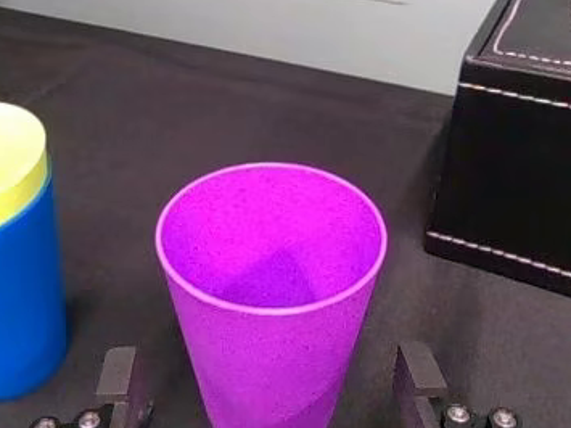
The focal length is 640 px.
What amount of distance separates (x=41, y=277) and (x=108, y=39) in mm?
309

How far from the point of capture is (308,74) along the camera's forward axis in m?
0.422

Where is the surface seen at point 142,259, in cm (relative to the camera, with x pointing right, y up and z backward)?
(-6.5, -2.1, -28.3)

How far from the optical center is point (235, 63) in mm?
434

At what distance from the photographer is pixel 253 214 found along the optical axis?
21.1 centimetres

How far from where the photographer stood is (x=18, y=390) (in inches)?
8.79

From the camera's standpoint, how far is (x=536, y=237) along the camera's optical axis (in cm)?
26.3

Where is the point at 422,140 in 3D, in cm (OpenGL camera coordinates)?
(7.6, 4.2, -36.2)

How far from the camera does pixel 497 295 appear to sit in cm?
27.4

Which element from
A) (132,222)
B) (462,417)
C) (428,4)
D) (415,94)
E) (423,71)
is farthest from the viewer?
(423,71)

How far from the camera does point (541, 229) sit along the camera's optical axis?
0.854 feet

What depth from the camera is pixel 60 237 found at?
11.53 inches

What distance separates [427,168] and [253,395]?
196 millimetres

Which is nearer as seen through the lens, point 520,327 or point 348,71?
point 520,327

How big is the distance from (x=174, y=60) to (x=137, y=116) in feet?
0.251

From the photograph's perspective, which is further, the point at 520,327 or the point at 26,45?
the point at 26,45

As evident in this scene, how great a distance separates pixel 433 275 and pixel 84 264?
0.153 m

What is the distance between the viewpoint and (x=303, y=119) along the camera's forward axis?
1.240 feet

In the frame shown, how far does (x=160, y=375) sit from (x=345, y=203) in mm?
99

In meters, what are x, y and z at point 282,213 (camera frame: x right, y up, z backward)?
(-0.001, 0.000, -0.211)

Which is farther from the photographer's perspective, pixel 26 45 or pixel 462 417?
pixel 26 45

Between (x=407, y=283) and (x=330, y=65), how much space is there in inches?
19.08

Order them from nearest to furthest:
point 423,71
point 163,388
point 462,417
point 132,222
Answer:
point 462,417
point 163,388
point 132,222
point 423,71
